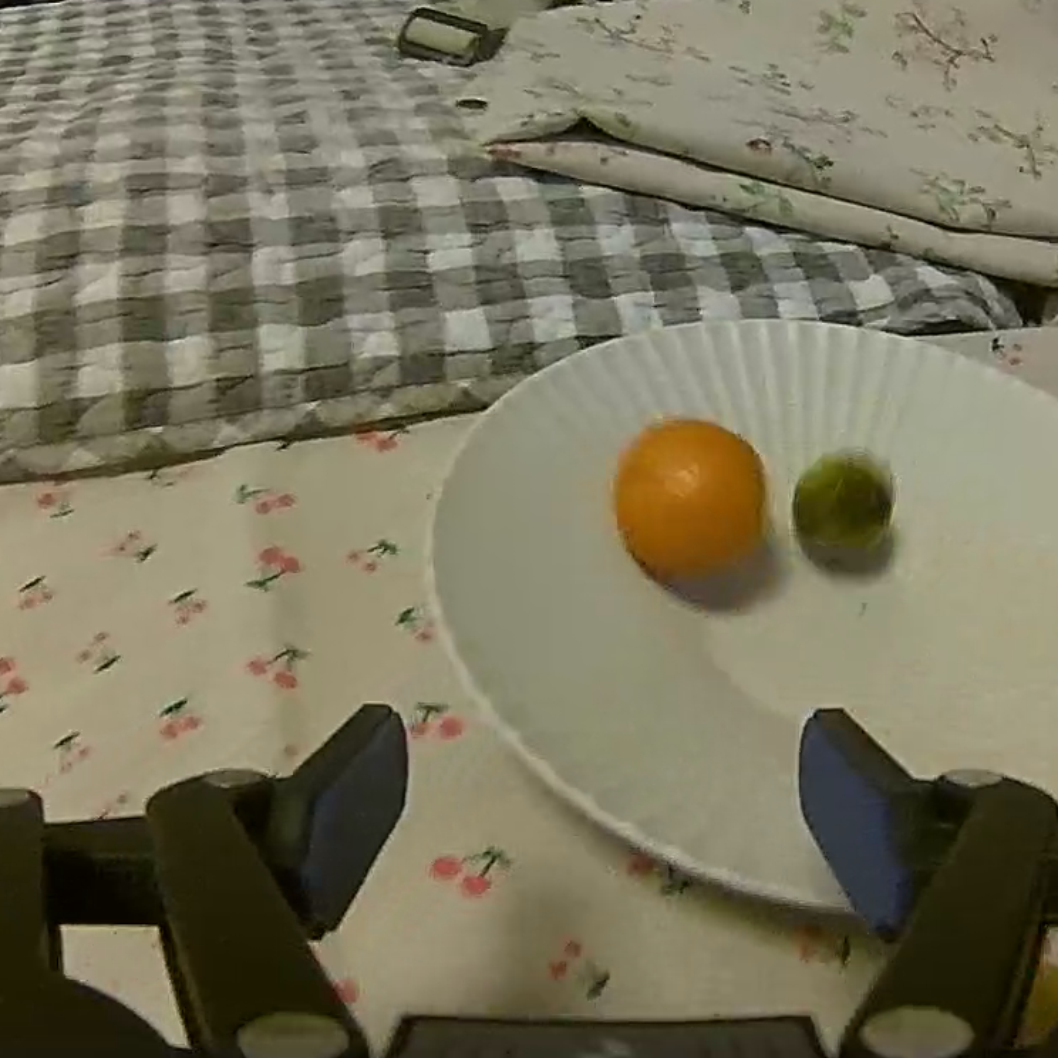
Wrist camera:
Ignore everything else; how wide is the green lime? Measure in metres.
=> 0.030 m
